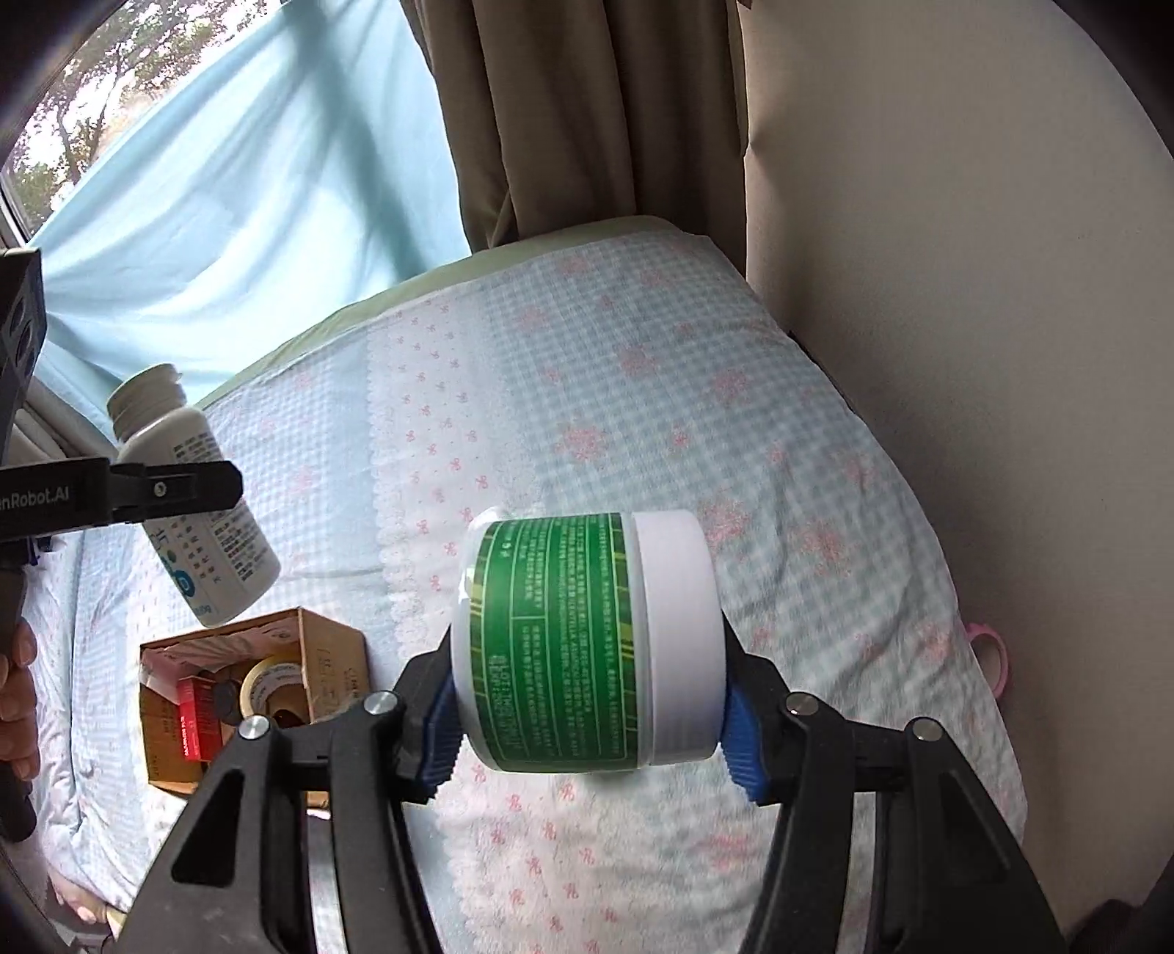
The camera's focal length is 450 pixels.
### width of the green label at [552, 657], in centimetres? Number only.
3.2

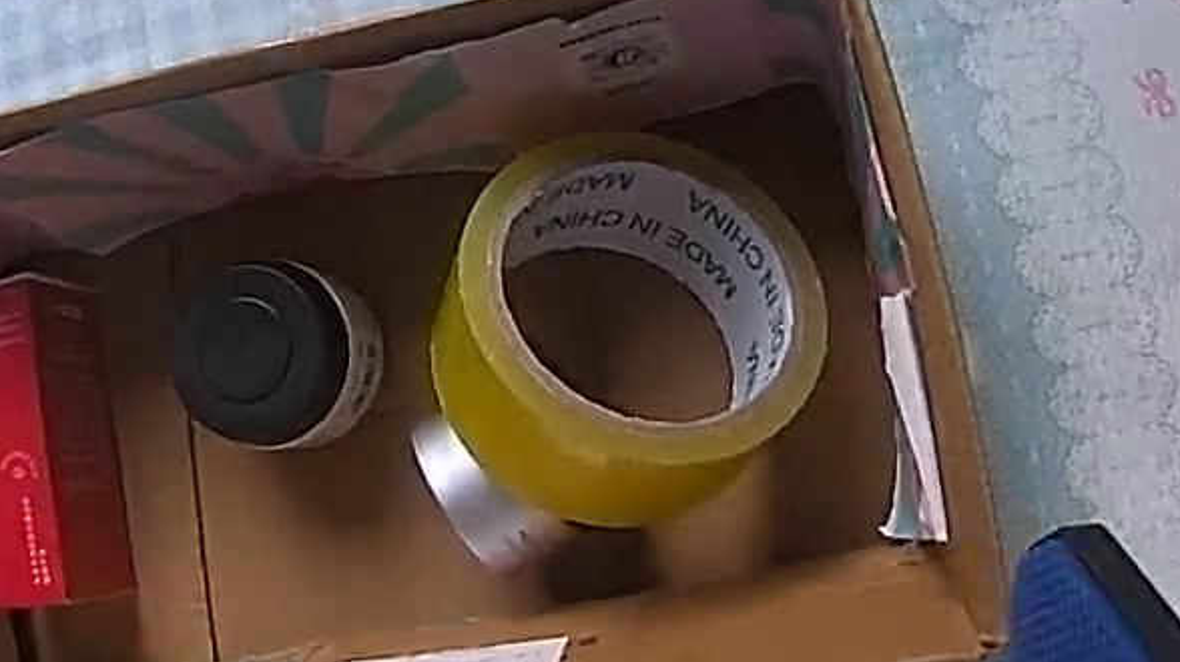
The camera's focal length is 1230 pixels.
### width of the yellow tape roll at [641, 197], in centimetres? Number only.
8.8

